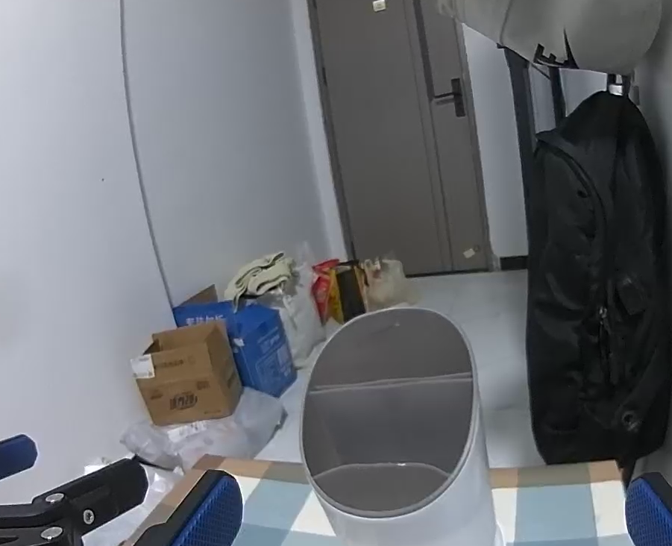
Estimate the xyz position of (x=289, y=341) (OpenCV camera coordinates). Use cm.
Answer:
(-16.4, 23.7, 160.2)

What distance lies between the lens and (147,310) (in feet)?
4.407

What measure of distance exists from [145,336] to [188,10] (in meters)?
1.238

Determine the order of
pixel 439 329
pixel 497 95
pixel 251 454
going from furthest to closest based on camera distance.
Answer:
pixel 497 95 > pixel 251 454 > pixel 439 329

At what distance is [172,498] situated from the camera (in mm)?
418

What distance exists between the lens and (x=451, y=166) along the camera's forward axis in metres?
2.368

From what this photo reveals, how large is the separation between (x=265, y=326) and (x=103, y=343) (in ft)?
1.745

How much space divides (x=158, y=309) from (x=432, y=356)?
4.173ft

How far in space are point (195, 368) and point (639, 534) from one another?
1183 mm

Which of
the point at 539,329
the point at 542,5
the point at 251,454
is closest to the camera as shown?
the point at 542,5

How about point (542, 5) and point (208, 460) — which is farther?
point (208, 460)

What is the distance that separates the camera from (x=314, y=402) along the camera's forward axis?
28.5 cm

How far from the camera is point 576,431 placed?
43.0 centimetres

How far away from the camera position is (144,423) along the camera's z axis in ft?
3.950

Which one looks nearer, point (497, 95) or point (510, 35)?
point (510, 35)

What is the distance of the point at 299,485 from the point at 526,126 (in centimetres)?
81.9

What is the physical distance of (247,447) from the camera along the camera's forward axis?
115.9 centimetres

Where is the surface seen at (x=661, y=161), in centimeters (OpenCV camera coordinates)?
(33.1, -13.3, 38.8)

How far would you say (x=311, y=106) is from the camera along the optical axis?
98.28 inches

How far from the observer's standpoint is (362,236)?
2684mm

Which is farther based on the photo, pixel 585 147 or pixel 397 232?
pixel 397 232

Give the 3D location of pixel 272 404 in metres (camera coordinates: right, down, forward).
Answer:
(-0.194, 0.377, 1.309)

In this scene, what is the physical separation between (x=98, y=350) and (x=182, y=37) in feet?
3.788
